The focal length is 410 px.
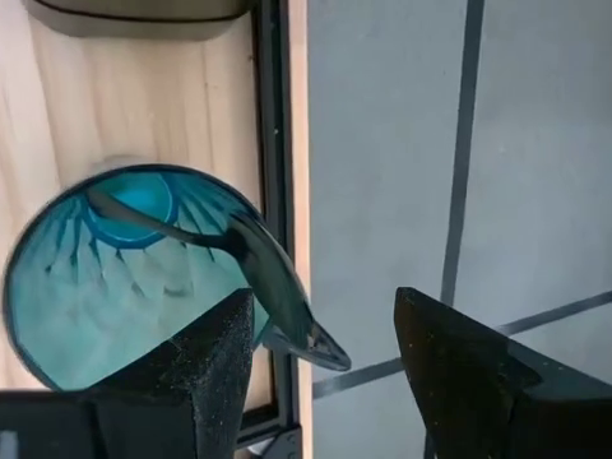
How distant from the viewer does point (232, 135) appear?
295mm

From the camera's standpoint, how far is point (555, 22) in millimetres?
1573

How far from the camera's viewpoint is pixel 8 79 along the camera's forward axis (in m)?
0.23

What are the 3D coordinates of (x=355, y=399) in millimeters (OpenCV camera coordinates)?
(192, 670, 1628)

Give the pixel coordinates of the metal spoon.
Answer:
(256,273)

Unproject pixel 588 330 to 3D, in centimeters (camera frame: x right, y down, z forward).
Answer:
(150.5, 54.1, 224.6)

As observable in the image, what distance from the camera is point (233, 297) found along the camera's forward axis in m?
0.10

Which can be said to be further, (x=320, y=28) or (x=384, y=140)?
(x=384, y=140)

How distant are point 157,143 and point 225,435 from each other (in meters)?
0.24

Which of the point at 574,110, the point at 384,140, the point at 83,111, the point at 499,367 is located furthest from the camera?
the point at 574,110

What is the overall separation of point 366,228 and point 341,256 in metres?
0.13

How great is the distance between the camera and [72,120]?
0.25 m

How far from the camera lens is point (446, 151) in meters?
1.50

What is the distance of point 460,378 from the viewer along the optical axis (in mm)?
74

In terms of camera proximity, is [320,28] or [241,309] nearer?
[241,309]

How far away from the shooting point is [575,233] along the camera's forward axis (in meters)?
1.98

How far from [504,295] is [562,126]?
2.449ft

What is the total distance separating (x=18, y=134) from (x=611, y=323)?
9.386ft
